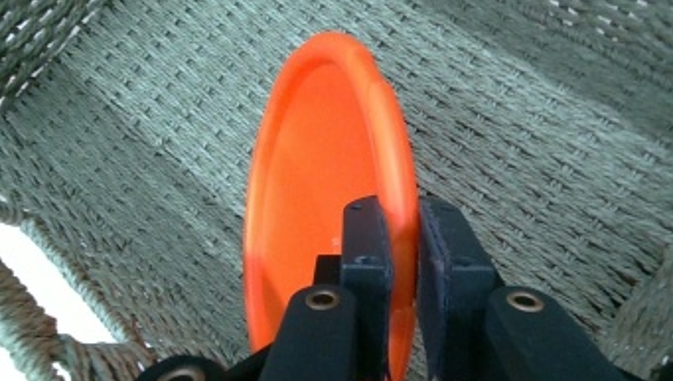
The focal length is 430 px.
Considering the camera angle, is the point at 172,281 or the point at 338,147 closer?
the point at 338,147

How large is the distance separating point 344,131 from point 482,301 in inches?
4.30

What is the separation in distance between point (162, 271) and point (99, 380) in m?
0.123

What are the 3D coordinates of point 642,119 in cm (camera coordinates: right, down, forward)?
(15.6, -3.6, 21.2)

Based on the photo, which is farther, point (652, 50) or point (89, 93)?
point (89, 93)

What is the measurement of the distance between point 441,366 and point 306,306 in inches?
1.10

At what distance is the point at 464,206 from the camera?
0.222m

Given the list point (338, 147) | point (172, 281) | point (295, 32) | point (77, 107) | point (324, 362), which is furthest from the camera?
point (77, 107)

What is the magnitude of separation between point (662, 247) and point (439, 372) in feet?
0.591

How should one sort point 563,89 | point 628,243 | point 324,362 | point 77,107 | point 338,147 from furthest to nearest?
point 77,107
point 563,89
point 628,243
point 338,147
point 324,362

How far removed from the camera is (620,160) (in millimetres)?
209

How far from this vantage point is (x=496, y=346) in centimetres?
6.4

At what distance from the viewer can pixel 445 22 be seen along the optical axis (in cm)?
25.1

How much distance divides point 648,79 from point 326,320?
23.6 centimetres

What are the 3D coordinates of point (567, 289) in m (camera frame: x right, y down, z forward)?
(0.111, 0.047, 0.199)

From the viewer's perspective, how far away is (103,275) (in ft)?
0.661

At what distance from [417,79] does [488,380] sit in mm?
202

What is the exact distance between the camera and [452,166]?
22.9 cm

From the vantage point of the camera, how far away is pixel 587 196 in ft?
0.686

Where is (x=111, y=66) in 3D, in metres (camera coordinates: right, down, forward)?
(-0.153, -0.085, 0.299)

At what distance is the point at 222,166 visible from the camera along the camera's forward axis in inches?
10.28

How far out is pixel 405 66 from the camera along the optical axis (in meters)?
0.250

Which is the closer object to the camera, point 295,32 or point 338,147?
point 338,147
